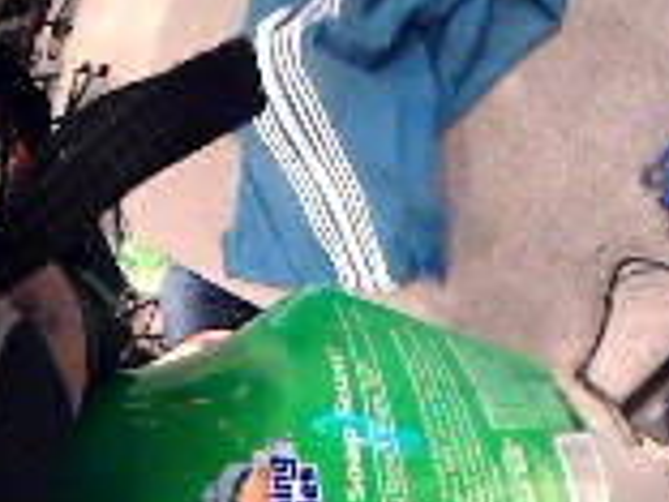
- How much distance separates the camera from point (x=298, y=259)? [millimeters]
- 328 millimeters
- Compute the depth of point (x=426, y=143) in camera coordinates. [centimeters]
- 19.0 centimeters
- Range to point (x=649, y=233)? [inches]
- 6.9 inches
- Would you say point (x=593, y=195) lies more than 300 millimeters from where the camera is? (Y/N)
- N
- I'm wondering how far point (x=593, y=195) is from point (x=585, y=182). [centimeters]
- 1.2 centimeters
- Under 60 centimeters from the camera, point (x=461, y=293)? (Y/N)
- Y
